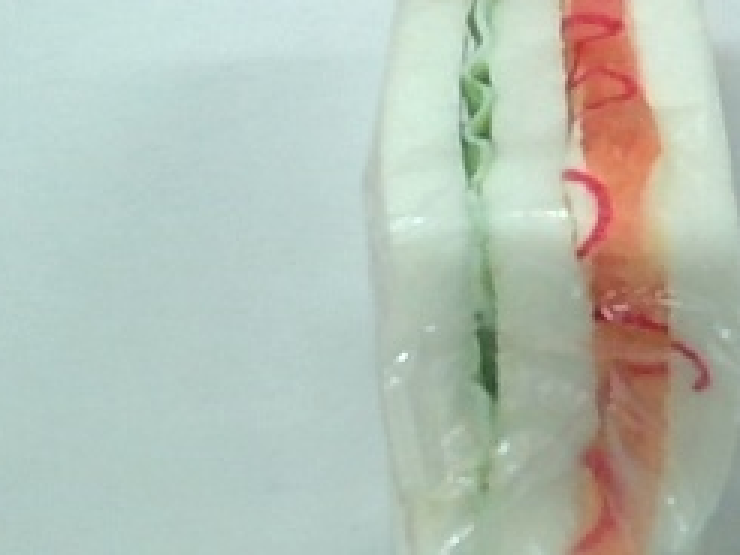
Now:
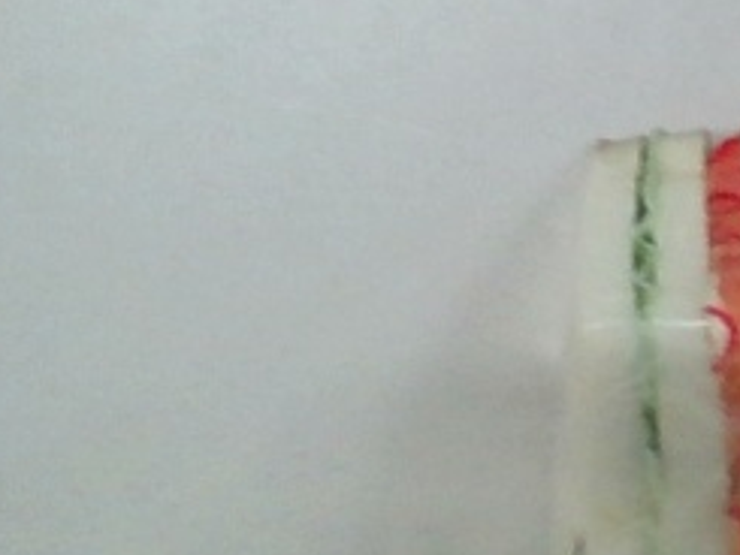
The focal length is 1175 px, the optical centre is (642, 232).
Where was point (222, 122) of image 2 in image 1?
[241, 3]
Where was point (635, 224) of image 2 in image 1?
moved
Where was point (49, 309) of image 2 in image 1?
[69, 181]
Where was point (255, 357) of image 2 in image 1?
[270, 233]
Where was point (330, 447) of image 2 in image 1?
[342, 322]
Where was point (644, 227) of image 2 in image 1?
moved
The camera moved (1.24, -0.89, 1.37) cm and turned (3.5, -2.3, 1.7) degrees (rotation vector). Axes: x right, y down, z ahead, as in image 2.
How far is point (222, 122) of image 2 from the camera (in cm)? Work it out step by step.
Match in image 1: (241, 3)
Lens distortion: small
With the camera's turn undone = (241, 3) rotated by (-3.5, 2.3, -1.7) degrees = (291, 90)
Disparity in x = 291 - 222 = 69 px
Pixels from centre = 291 - 642 = -351 px
Depth = (focal length * move right - pixels from centre * move ahead) / disparity = (1175 * 1.24 - (-351) * 1.37) / 69 = (1457 - (-480.87)) / 69 = 1937.87 / 69 = 28.1 cm
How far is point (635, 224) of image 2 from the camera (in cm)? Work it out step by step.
Match in image 1: it moved, so can't triangulate
Depth: about 24.3 cm
